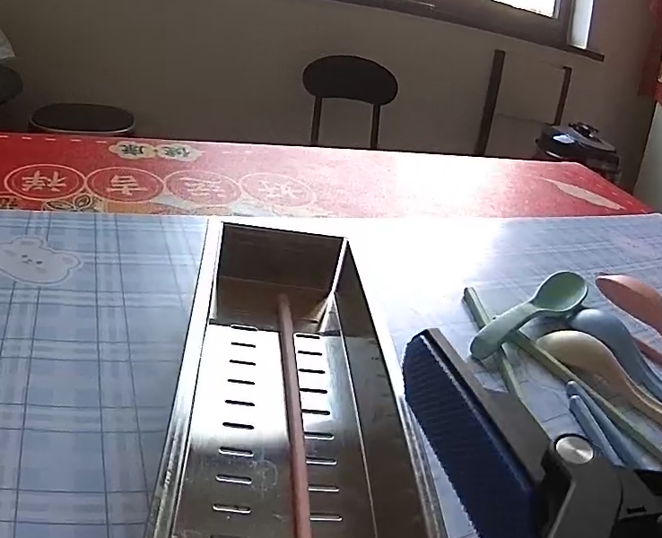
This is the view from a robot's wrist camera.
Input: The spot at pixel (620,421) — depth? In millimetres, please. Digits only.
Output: 295
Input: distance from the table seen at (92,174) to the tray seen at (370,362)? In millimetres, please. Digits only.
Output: 333
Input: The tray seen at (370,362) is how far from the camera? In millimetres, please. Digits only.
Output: 273
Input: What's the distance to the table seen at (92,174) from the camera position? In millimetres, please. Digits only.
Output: 466
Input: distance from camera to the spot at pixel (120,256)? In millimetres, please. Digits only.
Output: 354
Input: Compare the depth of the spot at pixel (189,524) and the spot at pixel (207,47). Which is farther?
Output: spot at pixel (207,47)
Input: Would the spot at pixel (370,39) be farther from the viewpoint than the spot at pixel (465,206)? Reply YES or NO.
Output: YES.
